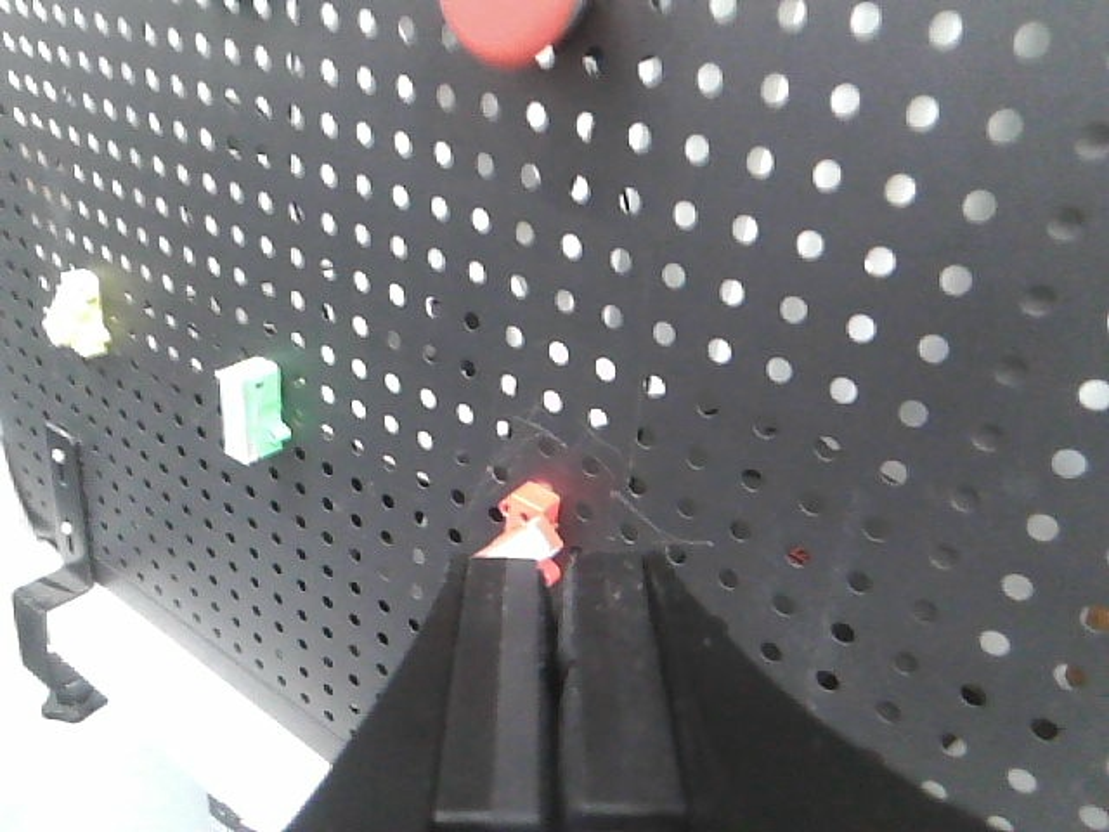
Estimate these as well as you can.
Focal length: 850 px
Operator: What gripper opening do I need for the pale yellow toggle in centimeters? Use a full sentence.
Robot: The breadth of the pale yellow toggle is about 2.7cm.
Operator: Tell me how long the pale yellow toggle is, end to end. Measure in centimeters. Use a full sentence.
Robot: Measured along its longest side, the pale yellow toggle is about 3.7cm.
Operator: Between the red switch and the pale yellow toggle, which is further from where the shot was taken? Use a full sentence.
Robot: When the pale yellow toggle and the red switch are compared by camera distance, the farther is the pale yellow toggle.
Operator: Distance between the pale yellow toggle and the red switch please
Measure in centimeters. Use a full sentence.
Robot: The distance separating the pale yellow toggle and the red switch is roughly 24.7cm.
